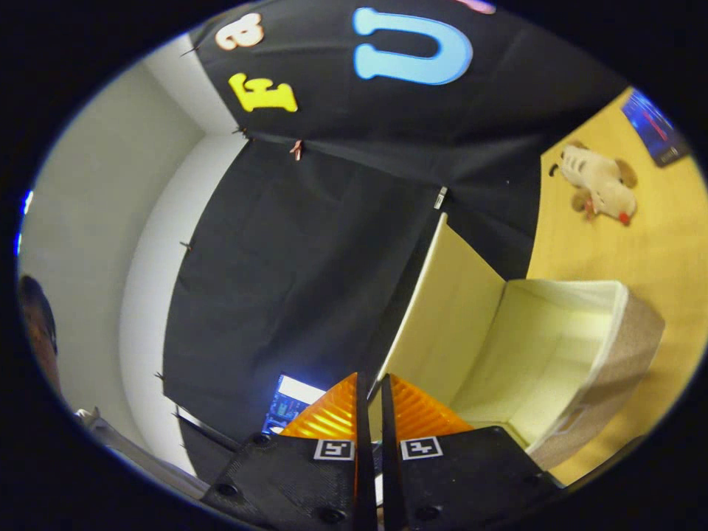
**Question:** Who's farther from the camera here, the spot at pixel [346, 225] or the spot at pixel [269, 182]?
**Answer:** Looking at the spot at pixel [346, 225] and the spot at pixel [269, 182], the one further back is the spot at pixel [269, 182].

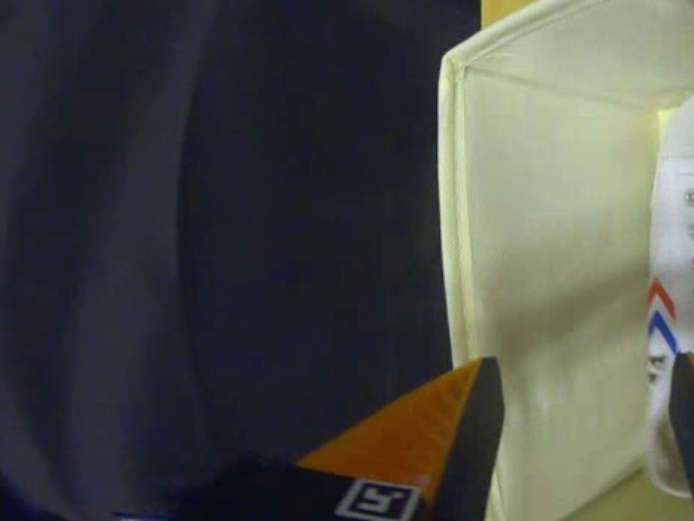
**Question:** Who's farther from the camera here, the spot at pixel [582, 359] or the black booth cloth at [185, 138]?
**Answer:** Looking at the spot at pixel [582, 359] and the black booth cloth at [185, 138], the one further back is the black booth cloth at [185, 138].

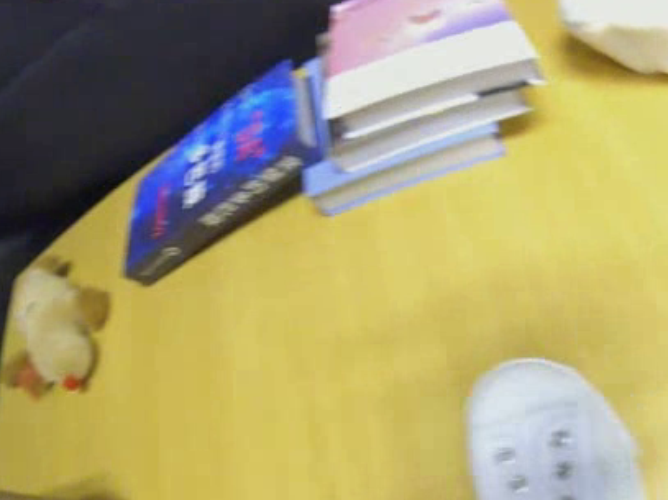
**Question:** Who's farther from the camera here, the white sneaker at [557, 490] or the dark blue book at [220, 174]?
**Answer:** Looking at the white sneaker at [557, 490] and the dark blue book at [220, 174], the one further back is the dark blue book.

